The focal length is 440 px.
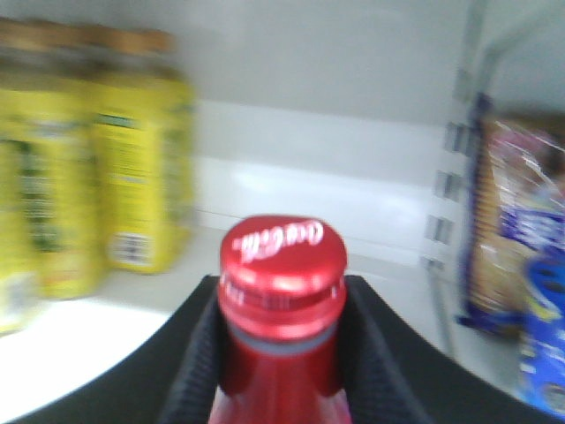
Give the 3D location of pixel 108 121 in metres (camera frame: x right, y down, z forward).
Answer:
(-0.146, -0.064, 0.370)

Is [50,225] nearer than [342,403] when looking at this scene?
No

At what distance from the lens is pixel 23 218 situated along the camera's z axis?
321 millimetres

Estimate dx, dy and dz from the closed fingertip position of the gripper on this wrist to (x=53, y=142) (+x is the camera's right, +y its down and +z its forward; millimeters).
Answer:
(-168, -70, 203)

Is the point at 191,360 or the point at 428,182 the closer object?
the point at 191,360

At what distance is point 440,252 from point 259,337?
433 millimetres

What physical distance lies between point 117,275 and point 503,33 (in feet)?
1.357

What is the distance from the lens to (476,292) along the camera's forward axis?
38.1cm

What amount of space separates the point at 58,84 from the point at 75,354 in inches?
7.89

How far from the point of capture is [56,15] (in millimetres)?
470

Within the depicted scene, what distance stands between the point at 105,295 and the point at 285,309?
0.347m

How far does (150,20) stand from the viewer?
1.503 feet

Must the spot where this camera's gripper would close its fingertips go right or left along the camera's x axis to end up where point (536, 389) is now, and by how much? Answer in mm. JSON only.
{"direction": "right", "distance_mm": 147}

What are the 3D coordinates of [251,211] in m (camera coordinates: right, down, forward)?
(-0.035, 0.016, 0.506)

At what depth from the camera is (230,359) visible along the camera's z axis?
76 millimetres

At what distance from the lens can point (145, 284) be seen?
0.407 metres

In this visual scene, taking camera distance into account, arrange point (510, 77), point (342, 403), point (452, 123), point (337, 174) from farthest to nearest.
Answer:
point (337, 174) > point (452, 123) > point (510, 77) > point (342, 403)

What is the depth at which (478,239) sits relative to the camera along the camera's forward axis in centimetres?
37.8

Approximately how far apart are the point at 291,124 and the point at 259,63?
7.0 centimetres

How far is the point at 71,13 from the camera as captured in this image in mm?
468

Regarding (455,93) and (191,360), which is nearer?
(191,360)

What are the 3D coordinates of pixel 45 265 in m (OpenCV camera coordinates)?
(-0.186, 0.053, 0.347)

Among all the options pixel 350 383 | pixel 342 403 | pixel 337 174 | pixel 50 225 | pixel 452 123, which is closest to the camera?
pixel 350 383

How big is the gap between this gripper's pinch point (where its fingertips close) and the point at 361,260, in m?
0.380

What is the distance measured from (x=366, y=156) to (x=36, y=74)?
1.003 feet

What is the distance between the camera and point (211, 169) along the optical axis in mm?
503

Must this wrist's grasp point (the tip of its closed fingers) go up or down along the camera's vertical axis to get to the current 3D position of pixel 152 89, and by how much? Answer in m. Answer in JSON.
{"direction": "up", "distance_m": 0.122}
